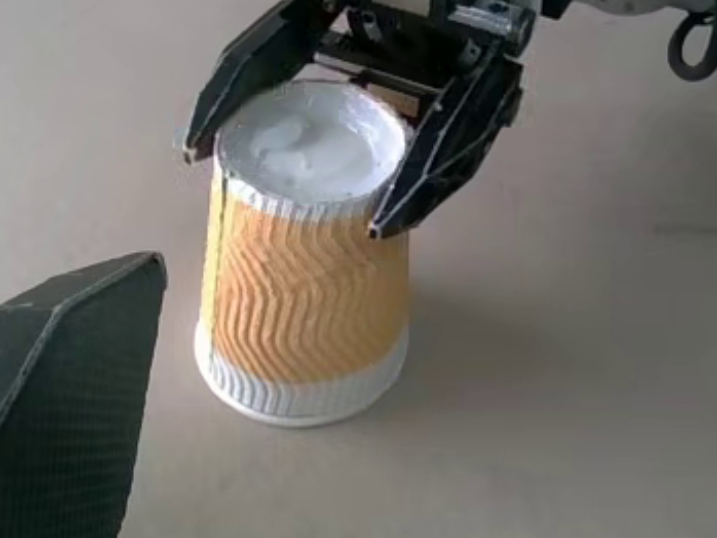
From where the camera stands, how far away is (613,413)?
0.868 feet

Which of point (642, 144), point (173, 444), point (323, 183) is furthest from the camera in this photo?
point (642, 144)

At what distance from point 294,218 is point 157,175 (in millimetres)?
132

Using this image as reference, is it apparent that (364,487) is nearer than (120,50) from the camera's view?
Yes

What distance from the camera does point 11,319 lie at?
7.4cm

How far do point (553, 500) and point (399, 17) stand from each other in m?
0.153

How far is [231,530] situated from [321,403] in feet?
0.148

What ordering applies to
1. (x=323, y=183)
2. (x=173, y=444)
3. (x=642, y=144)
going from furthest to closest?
(x=642, y=144)
(x=173, y=444)
(x=323, y=183)

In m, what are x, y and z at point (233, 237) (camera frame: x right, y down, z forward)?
(-0.034, -0.009, 0.220)

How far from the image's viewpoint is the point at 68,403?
0.073m

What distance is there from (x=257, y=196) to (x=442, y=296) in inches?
4.10

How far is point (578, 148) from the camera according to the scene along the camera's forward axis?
35.5 cm

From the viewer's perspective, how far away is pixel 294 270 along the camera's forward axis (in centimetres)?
21.8

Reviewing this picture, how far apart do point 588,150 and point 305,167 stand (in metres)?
0.183

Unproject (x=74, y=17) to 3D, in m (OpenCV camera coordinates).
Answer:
(-0.138, -0.123, 0.392)

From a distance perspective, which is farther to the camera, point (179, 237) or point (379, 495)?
point (179, 237)

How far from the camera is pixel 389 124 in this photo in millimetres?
221

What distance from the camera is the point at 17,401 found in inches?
2.58

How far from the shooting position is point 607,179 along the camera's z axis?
1.123ft

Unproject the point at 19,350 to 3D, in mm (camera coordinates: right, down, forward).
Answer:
(-29, 7, 70)

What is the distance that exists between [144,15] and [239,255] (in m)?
0.227

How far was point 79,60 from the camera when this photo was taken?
370mm
